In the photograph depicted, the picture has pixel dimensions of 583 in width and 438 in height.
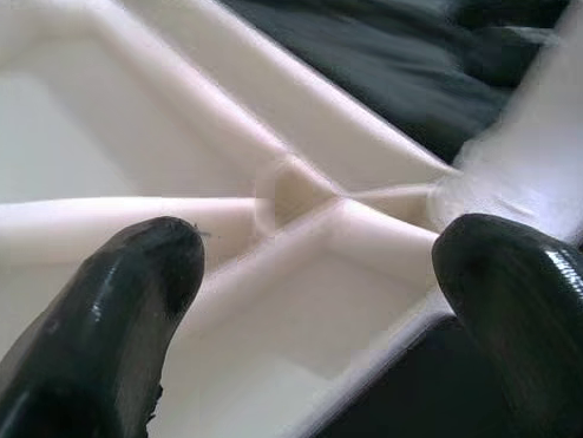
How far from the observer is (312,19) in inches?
14.69

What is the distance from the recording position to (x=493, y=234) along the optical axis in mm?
82

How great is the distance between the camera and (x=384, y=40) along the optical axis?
0.363 metres

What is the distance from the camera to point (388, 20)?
384 mm

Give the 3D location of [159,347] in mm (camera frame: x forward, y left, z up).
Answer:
(77, 22, -21)

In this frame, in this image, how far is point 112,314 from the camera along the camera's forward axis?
6.2 centimetres

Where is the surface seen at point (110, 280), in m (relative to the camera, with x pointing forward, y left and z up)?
(0.067, 0.026, -0.009)

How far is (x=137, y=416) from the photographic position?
6.6 centimetres

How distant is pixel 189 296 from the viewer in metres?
0.093

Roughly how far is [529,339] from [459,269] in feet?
0.074

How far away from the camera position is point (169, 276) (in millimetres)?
81

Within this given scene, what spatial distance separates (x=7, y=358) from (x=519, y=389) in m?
0.072

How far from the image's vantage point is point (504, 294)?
0.075 m

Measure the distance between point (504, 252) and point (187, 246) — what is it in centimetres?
5.5

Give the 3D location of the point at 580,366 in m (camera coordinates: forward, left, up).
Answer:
(0.060, -0.036, -0.018)
